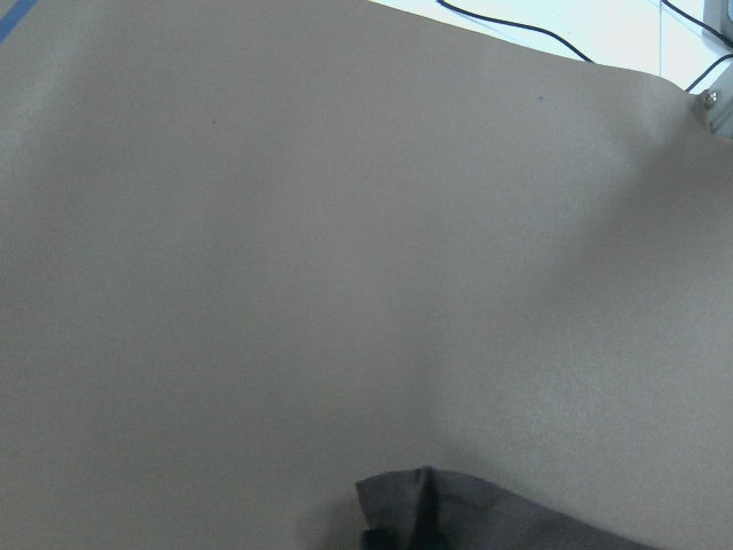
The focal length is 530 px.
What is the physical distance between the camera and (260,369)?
208 millimetres

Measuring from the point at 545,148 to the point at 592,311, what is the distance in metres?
0.091

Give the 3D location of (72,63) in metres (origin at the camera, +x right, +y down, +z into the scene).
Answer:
(-0.147, -0.107, 0.266)

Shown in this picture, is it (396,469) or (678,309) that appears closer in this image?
(396,469)

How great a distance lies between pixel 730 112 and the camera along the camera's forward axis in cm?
27.7

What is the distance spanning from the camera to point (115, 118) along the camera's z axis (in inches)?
9.99

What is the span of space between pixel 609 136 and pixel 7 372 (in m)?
0.299

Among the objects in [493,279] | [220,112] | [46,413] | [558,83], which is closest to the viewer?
[46,413]

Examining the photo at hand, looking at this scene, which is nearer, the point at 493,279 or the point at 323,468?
the point at 323,468

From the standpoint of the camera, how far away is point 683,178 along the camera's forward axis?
278 millimetres

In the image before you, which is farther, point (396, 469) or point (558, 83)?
point (558, 83)

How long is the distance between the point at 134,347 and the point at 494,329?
5.72 inches

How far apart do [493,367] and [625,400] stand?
0.185 ft

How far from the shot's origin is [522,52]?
30.8 cm

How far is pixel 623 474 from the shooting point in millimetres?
205

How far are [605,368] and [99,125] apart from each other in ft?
0.831

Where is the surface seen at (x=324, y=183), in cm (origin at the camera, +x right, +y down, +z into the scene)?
(-2.0, -4.4, 25.0)

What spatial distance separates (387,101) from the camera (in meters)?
0.279

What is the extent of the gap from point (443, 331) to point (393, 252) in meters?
0.042

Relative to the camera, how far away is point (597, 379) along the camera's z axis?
0.221m

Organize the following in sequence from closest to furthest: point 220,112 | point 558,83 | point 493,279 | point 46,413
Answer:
point 46,413 → point 493,279 → point 220,112 → point 558,83

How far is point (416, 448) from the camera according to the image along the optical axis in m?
0.200

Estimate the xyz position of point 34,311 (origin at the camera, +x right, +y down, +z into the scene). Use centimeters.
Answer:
(-13.0, 1.3, 20.8)
